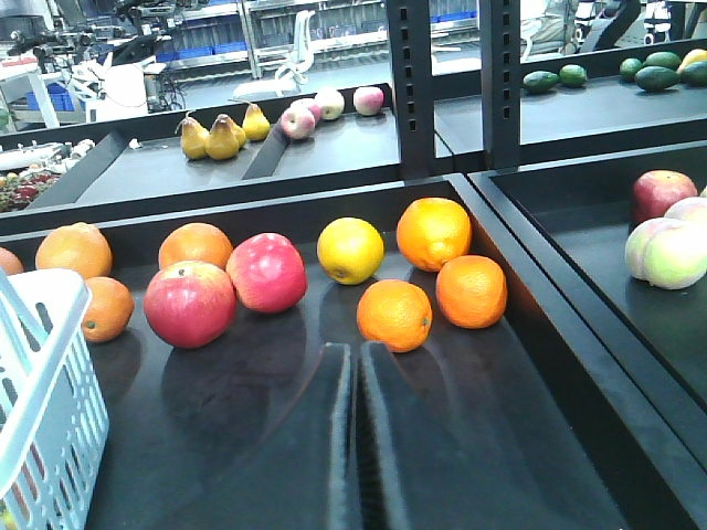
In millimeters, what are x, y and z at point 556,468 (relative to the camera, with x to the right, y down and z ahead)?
(144, 163, 413)

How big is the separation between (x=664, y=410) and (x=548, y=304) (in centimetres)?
13.8

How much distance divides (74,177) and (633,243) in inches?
44.14

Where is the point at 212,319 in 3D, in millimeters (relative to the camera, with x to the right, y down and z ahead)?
(-160, 75, 590)

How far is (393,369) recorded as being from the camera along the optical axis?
0.336ft

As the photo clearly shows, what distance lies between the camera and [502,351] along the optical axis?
541 millimetres

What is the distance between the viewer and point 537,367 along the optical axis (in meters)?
0.510

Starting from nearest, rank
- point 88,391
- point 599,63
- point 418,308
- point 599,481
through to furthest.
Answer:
point 599,481, point 88,391, point 418,308, point 599,63

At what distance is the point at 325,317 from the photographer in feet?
2.083

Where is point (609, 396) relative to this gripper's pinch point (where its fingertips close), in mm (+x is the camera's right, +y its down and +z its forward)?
(166, 69, 255)

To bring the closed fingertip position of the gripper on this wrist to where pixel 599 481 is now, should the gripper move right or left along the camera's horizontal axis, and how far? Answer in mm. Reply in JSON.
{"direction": "right", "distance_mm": 169}

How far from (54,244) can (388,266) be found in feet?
1.473

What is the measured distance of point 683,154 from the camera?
792mm

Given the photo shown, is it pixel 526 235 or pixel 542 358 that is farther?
pixel 526 235

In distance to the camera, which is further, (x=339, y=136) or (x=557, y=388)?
(x=339, y=136)

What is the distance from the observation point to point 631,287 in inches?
24.18

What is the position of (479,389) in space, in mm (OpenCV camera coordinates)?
(106, 126, 497)

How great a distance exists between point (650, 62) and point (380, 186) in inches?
38.94

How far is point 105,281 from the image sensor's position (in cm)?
65.4

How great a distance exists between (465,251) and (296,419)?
0.606 meters

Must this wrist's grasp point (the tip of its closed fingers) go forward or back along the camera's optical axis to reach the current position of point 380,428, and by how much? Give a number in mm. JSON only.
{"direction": "back", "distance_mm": 35}

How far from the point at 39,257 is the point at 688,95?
1334mm

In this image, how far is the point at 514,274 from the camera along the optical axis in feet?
1.787

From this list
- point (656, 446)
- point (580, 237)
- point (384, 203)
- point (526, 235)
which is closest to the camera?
point (656, 446)

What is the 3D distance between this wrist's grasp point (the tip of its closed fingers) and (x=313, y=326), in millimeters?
507

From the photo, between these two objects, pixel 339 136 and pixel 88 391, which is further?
pixel 339 136

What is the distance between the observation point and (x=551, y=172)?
0.800 meters
